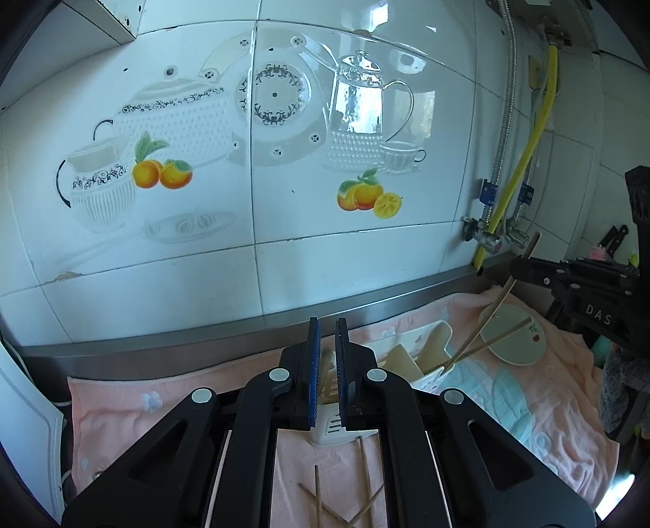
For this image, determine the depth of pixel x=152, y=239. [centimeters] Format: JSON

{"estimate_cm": 22}

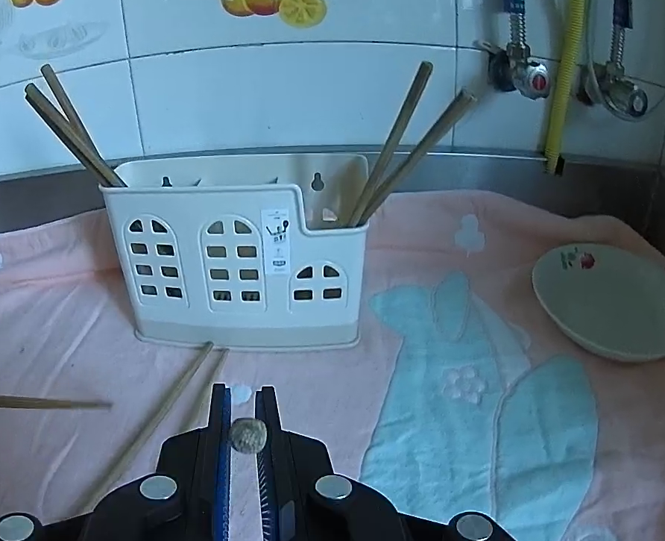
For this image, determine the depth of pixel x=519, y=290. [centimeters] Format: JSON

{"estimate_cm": 44}

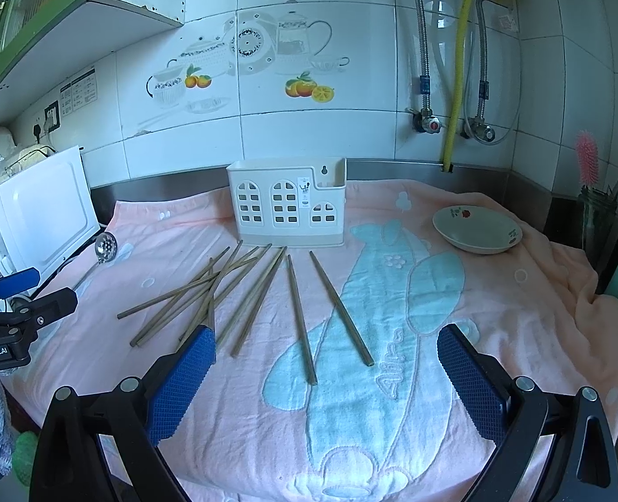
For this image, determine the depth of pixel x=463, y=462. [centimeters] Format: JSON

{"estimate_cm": 15}

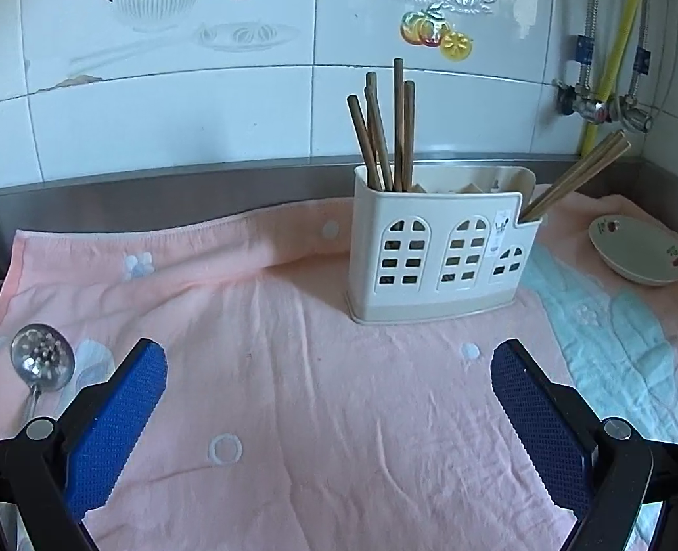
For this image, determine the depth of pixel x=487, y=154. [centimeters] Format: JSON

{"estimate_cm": 52}

